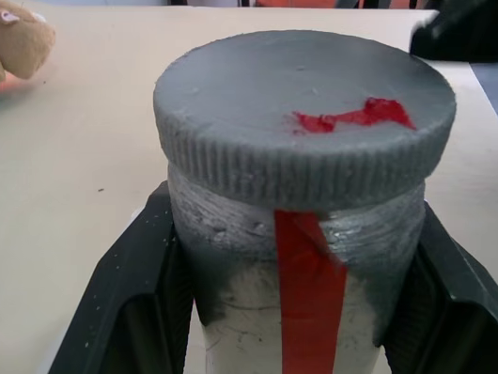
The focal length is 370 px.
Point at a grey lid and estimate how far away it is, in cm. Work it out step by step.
Location: (302, 113)
Edges: (156, 120), (452, 120)
Apparent size = 452 - 156 = 296 px
Real size ≈ 4.6 cm
Depth = focal length · real size / apparent size = 370 · 4.6 / 296 = 5.7 cm
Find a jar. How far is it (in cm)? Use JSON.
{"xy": [231, 329], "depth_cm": 6.8}
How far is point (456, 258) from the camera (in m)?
0.062
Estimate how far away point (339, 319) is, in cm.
6.1
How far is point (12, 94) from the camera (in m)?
0.406
